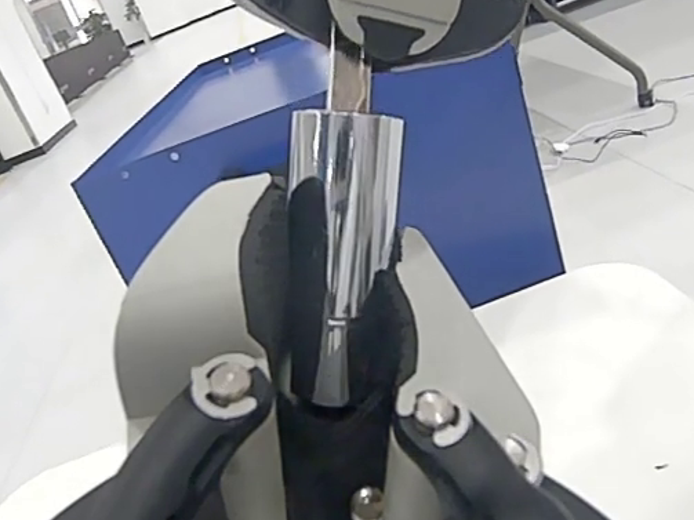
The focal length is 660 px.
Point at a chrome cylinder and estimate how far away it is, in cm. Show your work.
Location: (341, 156)
Opposite edges: (333, 406), (347, 112)
Size in pixels = sqrt((347 - 333)^2 + (406 - 112)^2) = 294 px
Actual size: about 5.0 cm
Distance from the camera = focal length * actual size / size in pixels = 660 * 5.0 / 294 = 11.2 cm
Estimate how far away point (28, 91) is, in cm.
602.0
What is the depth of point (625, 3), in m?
3.822
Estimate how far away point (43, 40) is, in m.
6.968
